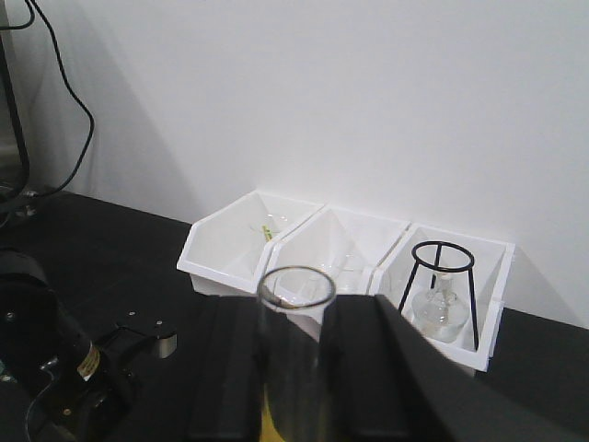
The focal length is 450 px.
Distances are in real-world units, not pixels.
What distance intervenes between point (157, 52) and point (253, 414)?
932 millimetres

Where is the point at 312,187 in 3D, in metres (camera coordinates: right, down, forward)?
(0.032, -0.036, 0.833)

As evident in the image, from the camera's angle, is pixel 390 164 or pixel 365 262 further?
pixel 365 262

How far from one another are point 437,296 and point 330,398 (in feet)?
1.942

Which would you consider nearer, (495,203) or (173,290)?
(495,203)

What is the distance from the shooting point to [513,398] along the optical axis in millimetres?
555

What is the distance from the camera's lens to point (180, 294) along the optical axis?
2.491 feet

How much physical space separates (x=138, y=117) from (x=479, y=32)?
0.694m

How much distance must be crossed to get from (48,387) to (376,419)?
349mm

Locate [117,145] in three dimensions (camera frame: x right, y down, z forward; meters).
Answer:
(-0.409, -0.143, 1.050)

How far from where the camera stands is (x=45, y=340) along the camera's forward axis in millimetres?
331

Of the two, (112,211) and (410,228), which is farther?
(112,211)

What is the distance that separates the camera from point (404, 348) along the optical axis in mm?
87

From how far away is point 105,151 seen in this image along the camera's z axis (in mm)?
1077

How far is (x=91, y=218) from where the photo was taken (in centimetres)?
104.8

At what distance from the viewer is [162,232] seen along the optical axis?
981mm

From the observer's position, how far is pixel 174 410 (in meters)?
0.074

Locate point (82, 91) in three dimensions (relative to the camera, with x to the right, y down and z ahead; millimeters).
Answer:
(-486, -264, 1044)

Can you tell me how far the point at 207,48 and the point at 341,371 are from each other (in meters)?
0.838

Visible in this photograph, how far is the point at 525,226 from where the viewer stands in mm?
673

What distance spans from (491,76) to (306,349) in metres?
0.632

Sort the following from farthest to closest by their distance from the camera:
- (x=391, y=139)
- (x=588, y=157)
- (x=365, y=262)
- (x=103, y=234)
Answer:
(x=103, y=234) > (x=365, y=262) > (x=391, y=139) > (x=588, y=157)

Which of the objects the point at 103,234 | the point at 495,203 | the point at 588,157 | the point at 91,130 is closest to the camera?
the point at 588,157
